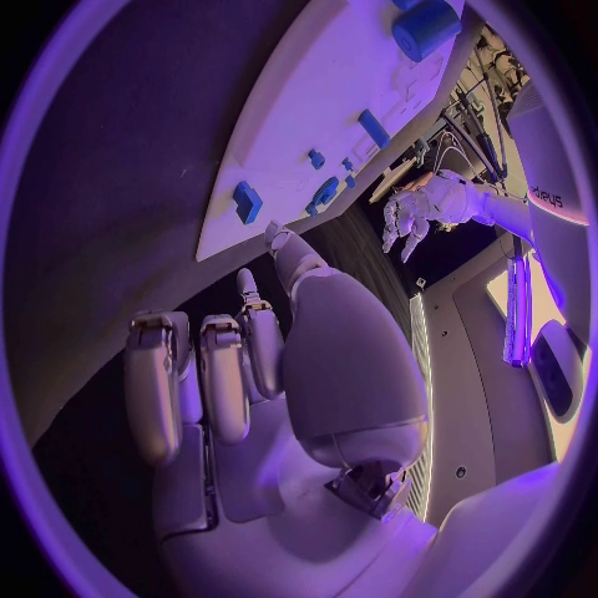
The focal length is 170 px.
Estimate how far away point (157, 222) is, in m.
0.096
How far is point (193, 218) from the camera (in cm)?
12.8
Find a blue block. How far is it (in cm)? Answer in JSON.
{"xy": [248, 202], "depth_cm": 13.2}
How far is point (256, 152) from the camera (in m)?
0.098
